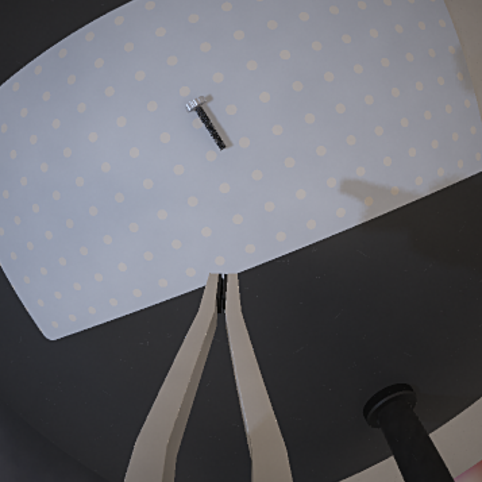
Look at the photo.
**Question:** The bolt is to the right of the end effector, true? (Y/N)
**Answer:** N

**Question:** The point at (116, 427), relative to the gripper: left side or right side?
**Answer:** left

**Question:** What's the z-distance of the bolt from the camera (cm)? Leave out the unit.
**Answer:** 25.3

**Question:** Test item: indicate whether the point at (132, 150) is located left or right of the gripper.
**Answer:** left

